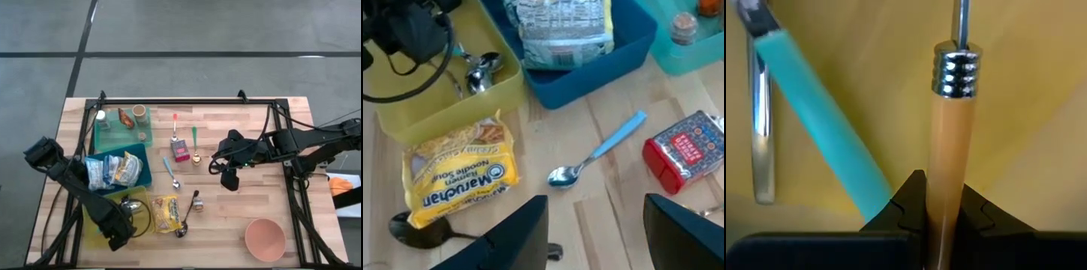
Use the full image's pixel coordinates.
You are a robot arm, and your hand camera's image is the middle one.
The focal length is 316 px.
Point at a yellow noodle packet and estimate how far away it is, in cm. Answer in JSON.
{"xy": [460, 176], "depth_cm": 35.8}
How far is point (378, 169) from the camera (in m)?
0.423
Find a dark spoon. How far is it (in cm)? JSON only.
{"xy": [425, 230], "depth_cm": 35.7}
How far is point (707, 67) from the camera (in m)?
0.454
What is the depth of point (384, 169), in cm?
42.2
